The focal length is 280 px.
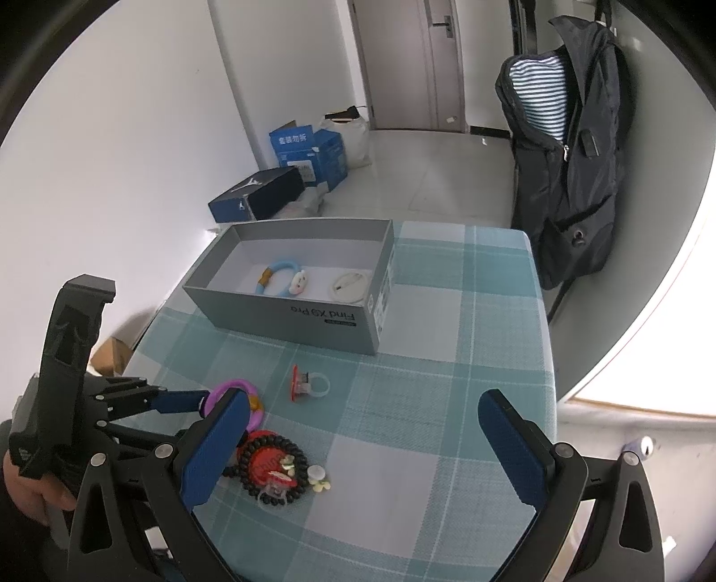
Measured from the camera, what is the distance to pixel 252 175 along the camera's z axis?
111.3 cm

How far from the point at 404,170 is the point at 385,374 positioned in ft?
4.82

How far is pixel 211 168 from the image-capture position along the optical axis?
3.003 ft

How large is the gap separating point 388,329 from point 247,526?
0.20 m

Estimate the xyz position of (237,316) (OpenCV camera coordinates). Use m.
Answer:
(-0.114, 0.005, 0.226)

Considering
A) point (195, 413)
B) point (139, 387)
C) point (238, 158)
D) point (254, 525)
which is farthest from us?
point (238, 158)

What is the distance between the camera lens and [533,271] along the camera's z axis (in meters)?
0.24

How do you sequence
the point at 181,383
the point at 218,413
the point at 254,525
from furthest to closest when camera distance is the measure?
1. the point at 181,383
2. the point at 254,525
3. the point at 218,413

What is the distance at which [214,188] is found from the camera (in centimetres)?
96.3

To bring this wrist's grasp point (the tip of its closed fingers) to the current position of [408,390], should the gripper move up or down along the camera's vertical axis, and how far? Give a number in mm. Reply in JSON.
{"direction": "down", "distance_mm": 22}

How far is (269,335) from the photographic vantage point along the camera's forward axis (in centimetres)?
23.9

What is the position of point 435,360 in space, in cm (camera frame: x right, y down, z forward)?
(5.3, 3.8, 20.5)

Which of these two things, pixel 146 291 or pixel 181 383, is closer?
pixel 181 383

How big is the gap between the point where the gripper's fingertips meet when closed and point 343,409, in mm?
75

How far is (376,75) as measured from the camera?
1.68 m

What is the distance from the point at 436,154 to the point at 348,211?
33.50 inches

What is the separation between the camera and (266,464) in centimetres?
16.1

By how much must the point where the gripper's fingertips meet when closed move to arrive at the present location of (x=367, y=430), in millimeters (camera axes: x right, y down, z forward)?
(0, 47, 51)

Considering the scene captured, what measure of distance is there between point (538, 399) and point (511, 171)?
5.278ft

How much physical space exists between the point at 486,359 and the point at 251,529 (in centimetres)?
21.9

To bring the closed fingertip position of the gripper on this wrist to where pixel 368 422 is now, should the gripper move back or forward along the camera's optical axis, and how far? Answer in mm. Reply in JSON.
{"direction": "forward", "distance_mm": 54}

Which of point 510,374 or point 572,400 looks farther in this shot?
point 572,400

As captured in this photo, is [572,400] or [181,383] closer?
[181,383]

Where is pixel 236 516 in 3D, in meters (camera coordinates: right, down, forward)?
(-0.096, 0.152, 0.144)

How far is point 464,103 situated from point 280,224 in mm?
2262

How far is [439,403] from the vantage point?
18.3 centimetres

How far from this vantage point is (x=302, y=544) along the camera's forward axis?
130 mm
